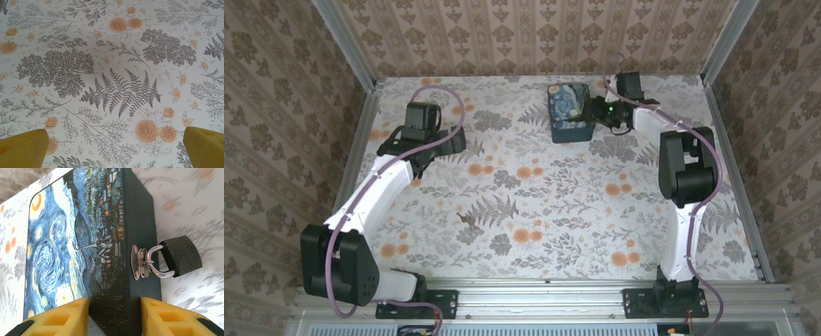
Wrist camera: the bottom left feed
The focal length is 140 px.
Operator: is the metal hasp at (138,263) left of the jaws
Write 1 for yes and 0 for no.
Robot: 0
Operator: is the black padlock at (182,255) left of the jaws
Write 1 for yes and 0 for no.
Robot: 0
Operator: is the dark box at (81,238) left of the jaws
Write 1 for yes and 0 for no.
Robot: 1
Operator: find the forward offset of the metal hasp at (138,263) from the fingertips along the gripper's pointing direction
Report lengths in cm.
Robot: 1.0 cm
Operator: How much up or down, in end-effector terms, separates the jaws' aim from the metal hasp at (138,263)? Report lengths in cm.
Robot: Up: 2.6 cm
